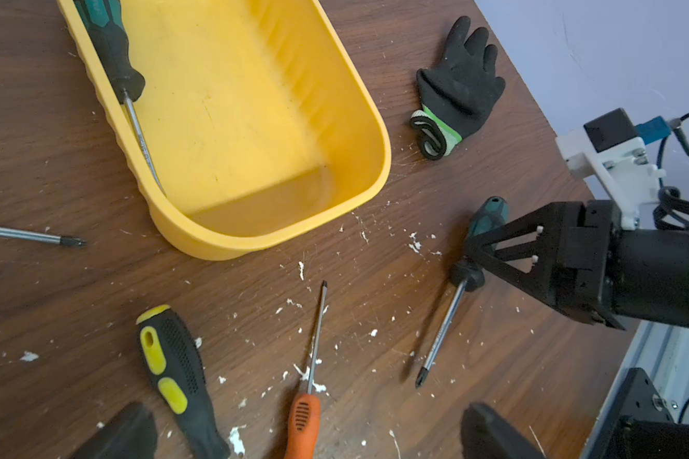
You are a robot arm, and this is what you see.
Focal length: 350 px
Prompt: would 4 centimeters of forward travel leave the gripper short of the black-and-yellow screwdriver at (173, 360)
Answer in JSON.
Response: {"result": true}

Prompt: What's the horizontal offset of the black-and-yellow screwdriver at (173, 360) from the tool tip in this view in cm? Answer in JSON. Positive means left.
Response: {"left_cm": 6.5}

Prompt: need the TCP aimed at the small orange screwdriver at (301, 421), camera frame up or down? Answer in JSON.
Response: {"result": "down"}

